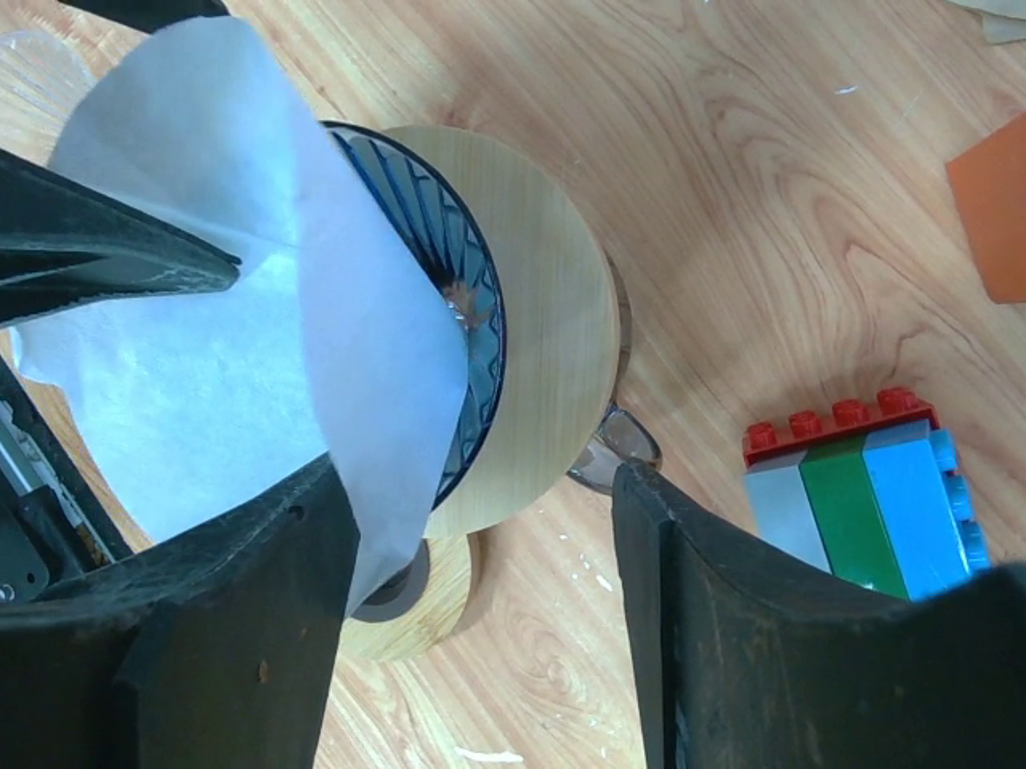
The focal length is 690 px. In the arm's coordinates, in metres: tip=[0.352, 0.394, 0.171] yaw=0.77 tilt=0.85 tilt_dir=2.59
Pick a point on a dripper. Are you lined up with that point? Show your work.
Dripper: pixel (478, 356)
Spot straight below the gripper: (537, 436)
Offset right in the picture ~ -0.002 m
Offset up in the picture ~ 0.023 m
Picture right, in the arm's axes = (cos(yaw), sin(yaw)) = (cos(0.77), sin(0.77)) = (0.718, 0.696)
Picture up, in the arm's axes = (-sin(yaw), cos(yaw)) = (-0.696, 0.718)
Move = offset right * picture right + offset up * picture up = -0.002 * (0.718, 0.696) + 0.023 * (-0.696, 0.718) = (-0.017, 0.015) m
Target = tip + move = (0.352, 0.394) + (-0.017, 0.015) = (0.335, 0.409) m
Length of the move = sqrt((-0.017)**2 + 0.015**2) = 0.023 m
Lined up (within 0.02 m)? 0.023 >= 0.02, so no
